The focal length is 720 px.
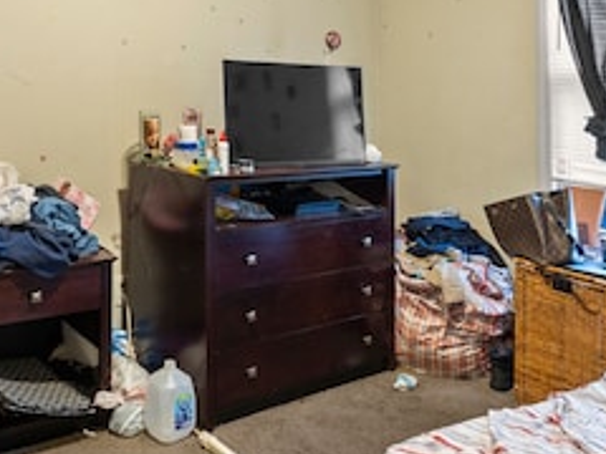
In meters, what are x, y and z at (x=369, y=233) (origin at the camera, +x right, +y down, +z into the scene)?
(0.26, 0.01, 3.09)

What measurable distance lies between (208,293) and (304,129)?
0.93m

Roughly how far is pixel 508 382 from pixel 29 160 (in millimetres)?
2126

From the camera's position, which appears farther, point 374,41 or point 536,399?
point 374,41

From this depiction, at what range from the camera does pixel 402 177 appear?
411 cm

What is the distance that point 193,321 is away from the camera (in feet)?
8.91

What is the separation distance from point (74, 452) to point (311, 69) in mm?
1842

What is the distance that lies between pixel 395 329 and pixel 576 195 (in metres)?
0.94

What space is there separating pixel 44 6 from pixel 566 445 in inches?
90.1

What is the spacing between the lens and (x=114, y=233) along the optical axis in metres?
3.06

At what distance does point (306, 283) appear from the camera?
293 cm

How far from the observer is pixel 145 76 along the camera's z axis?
3.04 metres

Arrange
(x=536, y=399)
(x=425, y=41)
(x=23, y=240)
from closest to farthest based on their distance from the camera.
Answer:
(x=23, y=240) → (x=536, y=399) → (x=425, y=41)

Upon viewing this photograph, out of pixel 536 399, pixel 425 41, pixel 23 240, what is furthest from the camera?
pixel 425 41

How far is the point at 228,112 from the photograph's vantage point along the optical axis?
2.98 metres

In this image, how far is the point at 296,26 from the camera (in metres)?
3.61

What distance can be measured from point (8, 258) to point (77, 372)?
23.4 inches

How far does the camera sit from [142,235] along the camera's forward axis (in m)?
2.97

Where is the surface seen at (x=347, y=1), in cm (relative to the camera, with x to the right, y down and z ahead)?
(23, -123, 383)

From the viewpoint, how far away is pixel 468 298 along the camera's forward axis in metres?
3.24

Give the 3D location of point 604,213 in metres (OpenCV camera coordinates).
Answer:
(1.21, -0.08, 3.12)

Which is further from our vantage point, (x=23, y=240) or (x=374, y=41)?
(x=374, y=41)
